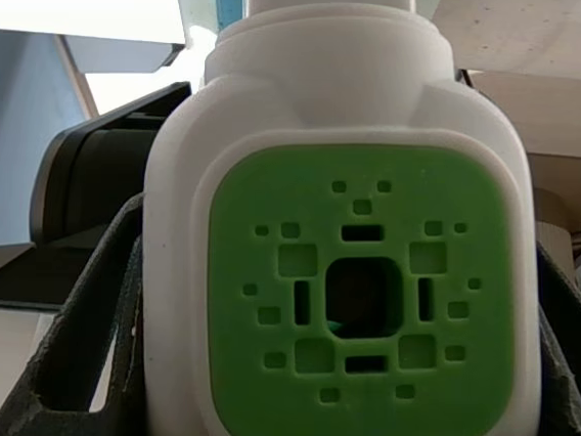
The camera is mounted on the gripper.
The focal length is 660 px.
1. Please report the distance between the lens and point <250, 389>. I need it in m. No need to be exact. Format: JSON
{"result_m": 0.09}
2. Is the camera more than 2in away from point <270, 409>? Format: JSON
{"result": true}
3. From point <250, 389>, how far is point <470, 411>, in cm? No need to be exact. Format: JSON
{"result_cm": 3}
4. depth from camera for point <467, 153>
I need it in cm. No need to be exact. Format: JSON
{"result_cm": 9}
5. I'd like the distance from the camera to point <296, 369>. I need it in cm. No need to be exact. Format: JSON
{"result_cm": 9}
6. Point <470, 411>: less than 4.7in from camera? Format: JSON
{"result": true}
